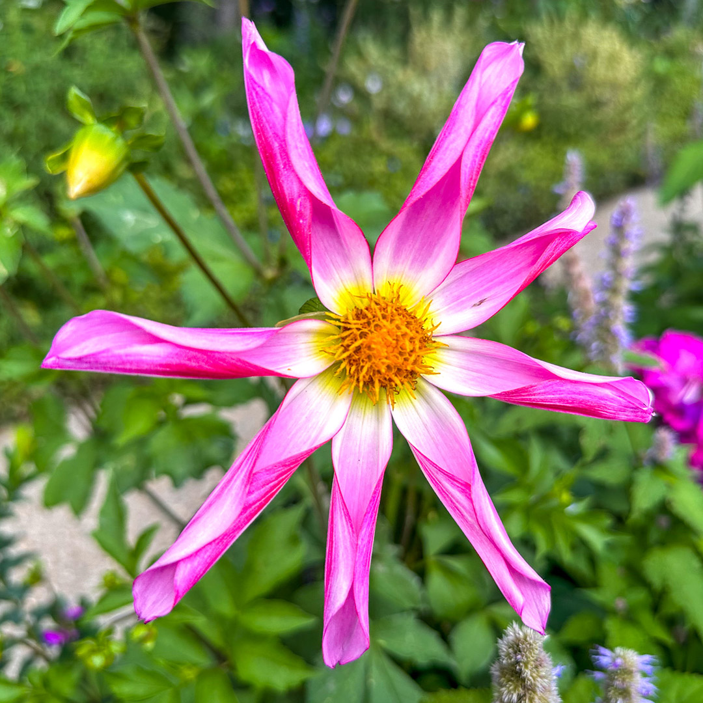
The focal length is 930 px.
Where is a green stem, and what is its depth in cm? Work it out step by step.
Location: (191, 146)
Edge pixels: (129, 21), (260, 274)
Size in pixels = sqrt((260 - 129)^2 + (274 - 21)^2) = 285 px
Real size: about 8.0 cm
Depth = focal length * real size / size in pixels = 930 * 8.0 / 285 = 26.1 cm
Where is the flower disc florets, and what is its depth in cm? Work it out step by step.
Location: (384, 345)
Edge pixels: (353, 388), (422, 300)
Size in pixels = sqrt((422 - 353)^2 + (388 - 300)^2) = 112 px
Real size: about 2.3 cm
Depth = focal length * real size / size in pixels = 930 * 2.3 / 112 = 19.1 cm
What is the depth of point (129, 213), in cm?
29.1
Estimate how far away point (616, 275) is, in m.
0.274
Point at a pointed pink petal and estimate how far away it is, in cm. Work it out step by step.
Location: (189, 348)
Edge pixels: (52, 344), (330, 357)
Size in pixels = sqrt((330 - 52)^2 + (357 - 344)^2) = 278 px
Real size: about 4.8 cm
Depth = focal length * real size / size in pixels = 930 * 4.8 / 278 = 16.1 cm
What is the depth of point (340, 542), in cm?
16.5
